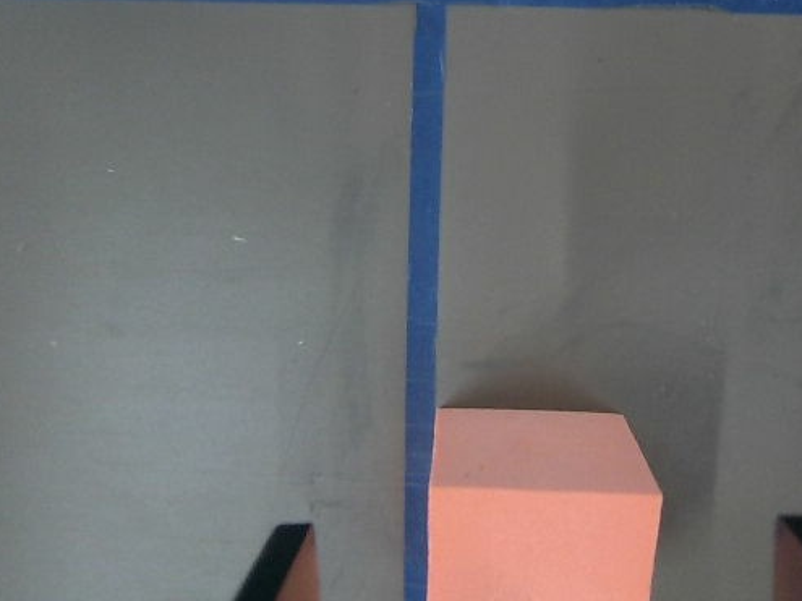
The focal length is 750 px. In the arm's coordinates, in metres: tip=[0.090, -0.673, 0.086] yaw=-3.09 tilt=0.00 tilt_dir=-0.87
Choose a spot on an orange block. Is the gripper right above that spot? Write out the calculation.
Orange block: pixel (543, 515)
Spot straight below the gripper: (529, 460)
Gap right in the image ~ 0.002 m
Gap up in the image ~ -0.011 m
Image right, in the arm's axes = (cos(yaw), sin(yaw)) = (cos(-3.09), sin(-3.09)) = (-0.999, -0.052)
Image up, in the arm's axes = (-sin(yaw), cos(yaw)) = (0.052, -0.999)
Move = gap right * image right + gap up * image up = 0.002 * (-0.999, -0.052) + (-0.011) * (0.052, -0.999) = (-0.003, 0.011) m
Target = tip + move = (0.090, -0.673) + (-0.003, 0.011) = (0.087, -0.662) m
Distance to move = sqrt((-0.003)**2 + 0.011**2) = 0.011 m
Lined up (within 0.02 m)? 0.011 < 0.02, so yes
